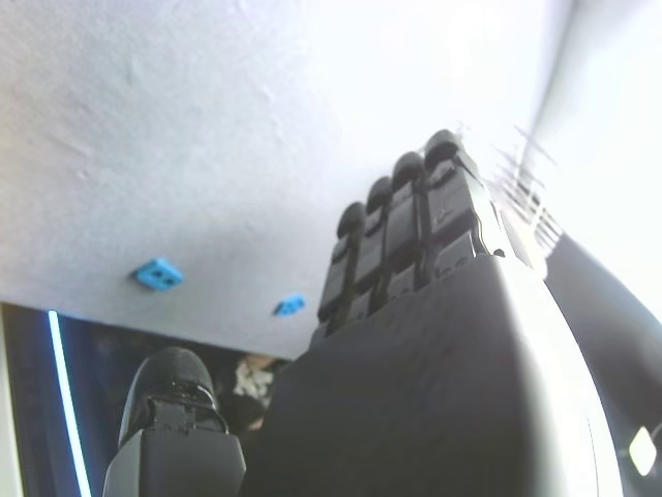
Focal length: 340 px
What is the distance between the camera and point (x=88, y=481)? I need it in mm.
441 millimeters.

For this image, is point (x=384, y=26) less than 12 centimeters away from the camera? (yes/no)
No.

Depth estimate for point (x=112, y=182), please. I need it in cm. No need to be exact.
25 centimeters.

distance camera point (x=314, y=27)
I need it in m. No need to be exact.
0.23 meters.

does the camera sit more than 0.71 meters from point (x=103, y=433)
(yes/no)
No.

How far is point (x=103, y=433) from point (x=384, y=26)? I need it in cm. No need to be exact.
64 centimeters.

